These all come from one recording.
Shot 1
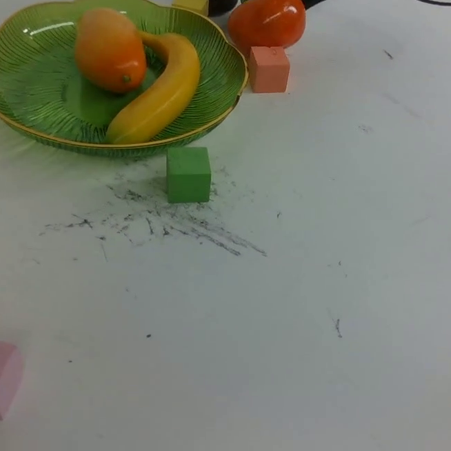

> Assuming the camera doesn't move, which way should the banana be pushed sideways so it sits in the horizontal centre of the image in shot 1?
right
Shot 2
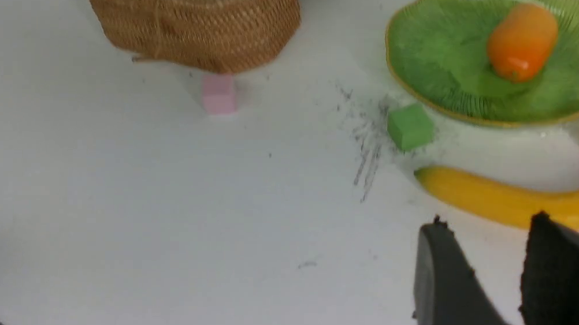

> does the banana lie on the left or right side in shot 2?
right
